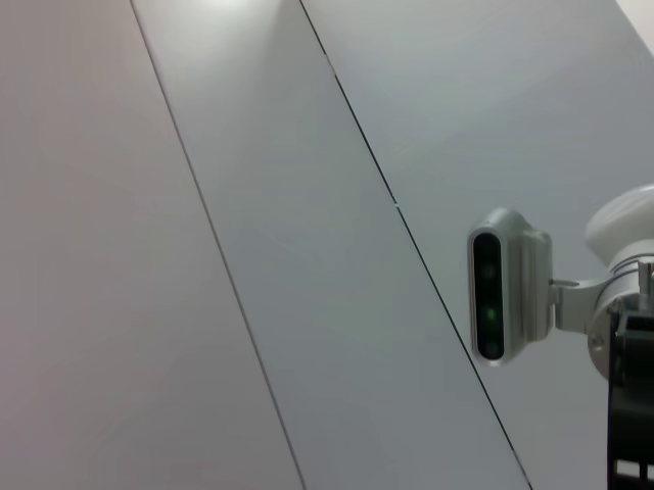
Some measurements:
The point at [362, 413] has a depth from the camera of 28 inches.
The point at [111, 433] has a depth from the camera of 19 inches.
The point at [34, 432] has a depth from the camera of 18 inches.
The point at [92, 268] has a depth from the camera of 22 inches.
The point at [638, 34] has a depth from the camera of 33 inches.
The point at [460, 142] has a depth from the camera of 38 inches.
